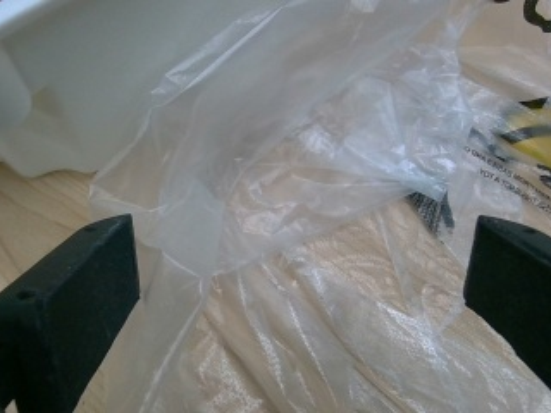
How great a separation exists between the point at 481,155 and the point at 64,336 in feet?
0.608

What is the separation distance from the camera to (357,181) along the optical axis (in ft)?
0.530

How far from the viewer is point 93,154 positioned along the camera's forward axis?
136mm

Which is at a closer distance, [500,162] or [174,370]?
[174,370]

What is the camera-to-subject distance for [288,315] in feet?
0.430

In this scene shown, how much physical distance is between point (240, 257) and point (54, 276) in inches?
3.01

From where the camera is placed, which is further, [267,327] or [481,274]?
[267,327]

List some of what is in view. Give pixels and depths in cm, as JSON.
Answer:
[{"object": "tray", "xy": [33, 95], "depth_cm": 9.3}, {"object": "plastic bag", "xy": [317, 164], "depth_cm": 16.0}]

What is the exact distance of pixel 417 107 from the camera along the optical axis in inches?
7.10

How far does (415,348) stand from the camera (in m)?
0.135

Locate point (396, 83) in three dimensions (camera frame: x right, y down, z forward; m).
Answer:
(0.057, -0.058, 0.177)

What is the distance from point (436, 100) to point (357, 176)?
0.206 ft

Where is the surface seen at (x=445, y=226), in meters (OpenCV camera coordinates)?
(0.073, 0.009, 0.161)

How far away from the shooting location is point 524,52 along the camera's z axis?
0.638ft

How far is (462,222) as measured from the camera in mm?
164

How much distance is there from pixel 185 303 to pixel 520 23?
21.2 cm

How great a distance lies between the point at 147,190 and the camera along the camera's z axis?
0.464 feet

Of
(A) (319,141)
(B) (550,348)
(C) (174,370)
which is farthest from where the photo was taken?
(A) (319,141)
